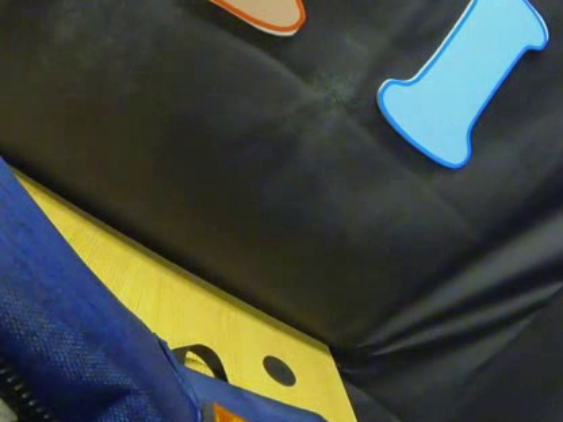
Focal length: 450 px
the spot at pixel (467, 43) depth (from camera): 46.3 centimeters
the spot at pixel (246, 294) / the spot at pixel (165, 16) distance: 41.5 centimeters
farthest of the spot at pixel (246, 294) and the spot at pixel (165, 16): the spot at pixel (246, 294)
